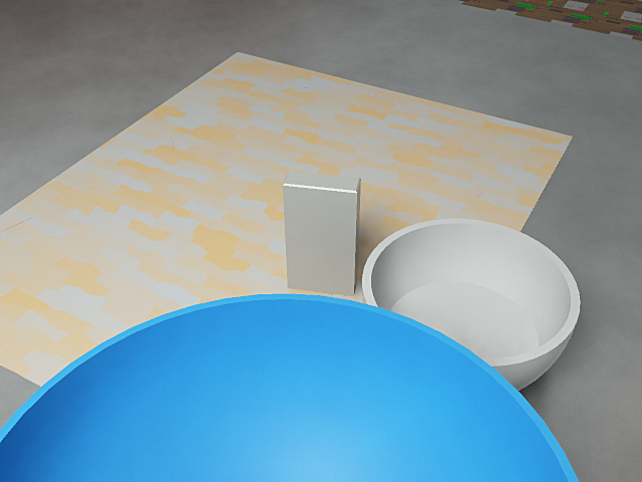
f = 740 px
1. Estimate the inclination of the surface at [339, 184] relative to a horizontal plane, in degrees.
1 deg.
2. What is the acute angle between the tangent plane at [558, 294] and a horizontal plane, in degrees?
82 deg.
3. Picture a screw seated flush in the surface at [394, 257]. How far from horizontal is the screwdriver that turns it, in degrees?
8 deg.
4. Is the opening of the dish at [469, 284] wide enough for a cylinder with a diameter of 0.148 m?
Nope.
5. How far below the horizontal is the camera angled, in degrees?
40 deg.
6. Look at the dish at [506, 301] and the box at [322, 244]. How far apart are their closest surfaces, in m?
0.012 m.
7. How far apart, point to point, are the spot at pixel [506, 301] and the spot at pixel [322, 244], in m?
0.109 m.
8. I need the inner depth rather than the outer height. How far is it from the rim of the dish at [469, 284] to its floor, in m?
0.036 m.
